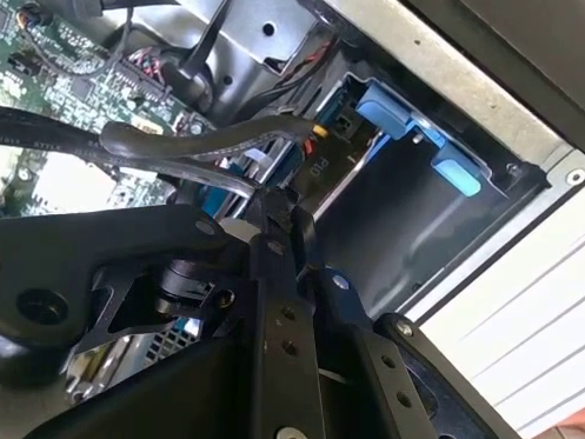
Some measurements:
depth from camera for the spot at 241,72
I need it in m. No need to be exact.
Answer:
That's 0.29 m.
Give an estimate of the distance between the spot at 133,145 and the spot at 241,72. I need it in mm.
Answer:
roughly 166 mm
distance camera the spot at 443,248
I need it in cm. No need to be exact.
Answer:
Estimated at 18 cm.
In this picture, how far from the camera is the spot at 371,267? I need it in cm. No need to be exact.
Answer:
It's roughly 22 cm from the lens.
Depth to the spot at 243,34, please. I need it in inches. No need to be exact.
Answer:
About 8 in.
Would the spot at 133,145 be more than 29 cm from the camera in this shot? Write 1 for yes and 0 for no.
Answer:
0
